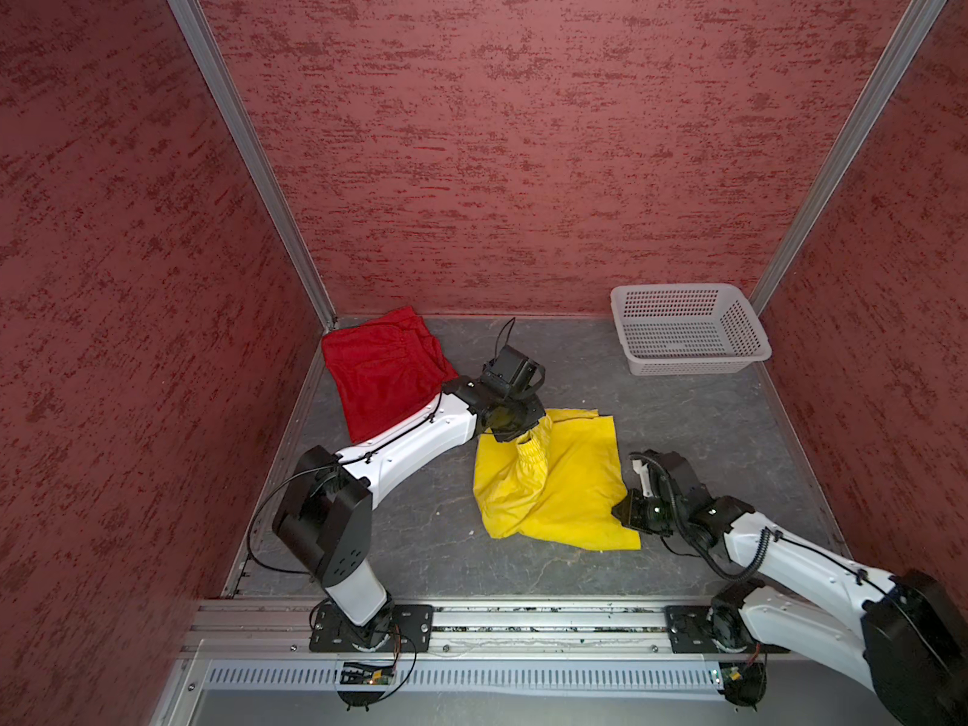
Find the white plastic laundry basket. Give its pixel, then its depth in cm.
(714, 329), 121.2 cm
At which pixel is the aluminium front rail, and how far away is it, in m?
(221, 628), 0.762 m
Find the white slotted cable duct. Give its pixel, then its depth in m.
(411, 679), 0.712 m
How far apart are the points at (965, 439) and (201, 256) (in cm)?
127.2
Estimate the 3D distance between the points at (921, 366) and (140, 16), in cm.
135.0
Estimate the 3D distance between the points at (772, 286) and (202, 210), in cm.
129.7
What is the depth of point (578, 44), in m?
0.76
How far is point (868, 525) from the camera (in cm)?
84.6
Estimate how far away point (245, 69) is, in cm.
79.5
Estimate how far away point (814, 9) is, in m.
0.73
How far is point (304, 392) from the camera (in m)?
1.13
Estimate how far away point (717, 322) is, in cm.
121.8
